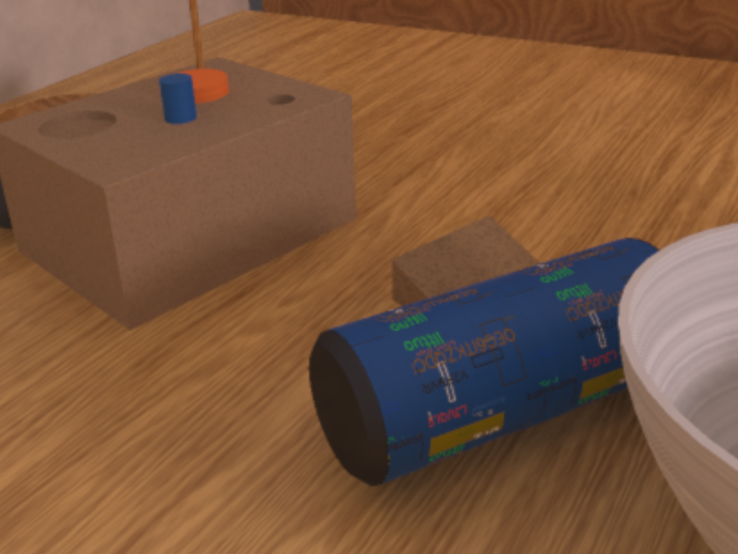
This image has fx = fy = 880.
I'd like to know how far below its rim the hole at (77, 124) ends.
0.5 centimetres.

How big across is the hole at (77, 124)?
3.7 centimetres.

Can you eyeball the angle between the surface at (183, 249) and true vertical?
0 degrees.

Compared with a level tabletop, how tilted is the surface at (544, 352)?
57 degrees.

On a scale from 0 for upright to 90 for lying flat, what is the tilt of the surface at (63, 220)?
0 degrees.

